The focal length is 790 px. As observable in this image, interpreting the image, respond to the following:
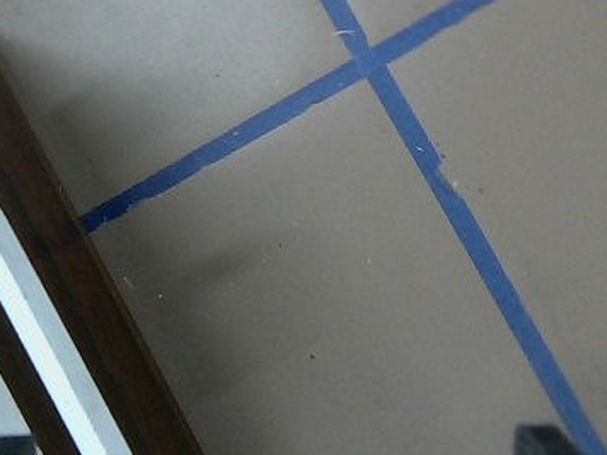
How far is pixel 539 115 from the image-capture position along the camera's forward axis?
33.9cm

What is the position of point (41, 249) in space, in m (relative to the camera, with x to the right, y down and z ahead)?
(-0.109, 0.010, 0.323)

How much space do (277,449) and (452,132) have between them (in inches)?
6.56

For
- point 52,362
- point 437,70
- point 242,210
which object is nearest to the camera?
point 52,362

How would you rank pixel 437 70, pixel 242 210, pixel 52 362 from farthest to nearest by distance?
1. pixel 242 210
2. pixel 437 70
3. pixel 52 362

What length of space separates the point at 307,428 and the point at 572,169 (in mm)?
163

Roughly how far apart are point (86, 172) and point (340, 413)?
0.536 ft

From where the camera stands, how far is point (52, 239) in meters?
0.337

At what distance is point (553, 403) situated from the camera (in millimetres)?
357

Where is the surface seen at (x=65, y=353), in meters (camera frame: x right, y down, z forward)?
(-0.066, 0.035, 0.219)

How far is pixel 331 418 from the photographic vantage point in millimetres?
374

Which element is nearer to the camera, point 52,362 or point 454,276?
point 52,362

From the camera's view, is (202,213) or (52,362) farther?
(202,213)

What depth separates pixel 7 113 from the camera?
35.4 centimetres

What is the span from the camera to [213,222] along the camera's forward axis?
0.368 m

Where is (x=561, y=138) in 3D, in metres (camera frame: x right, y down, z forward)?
(0.106, -0.037, 0.339)

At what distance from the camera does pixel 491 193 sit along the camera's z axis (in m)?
0.347

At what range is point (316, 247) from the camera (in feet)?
1.189

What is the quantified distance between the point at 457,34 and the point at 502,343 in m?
0.133

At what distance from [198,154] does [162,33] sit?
2.31 inches

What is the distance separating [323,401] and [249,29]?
17.2cm

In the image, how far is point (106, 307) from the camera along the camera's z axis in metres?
0.359

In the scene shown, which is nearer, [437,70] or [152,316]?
[437,70]
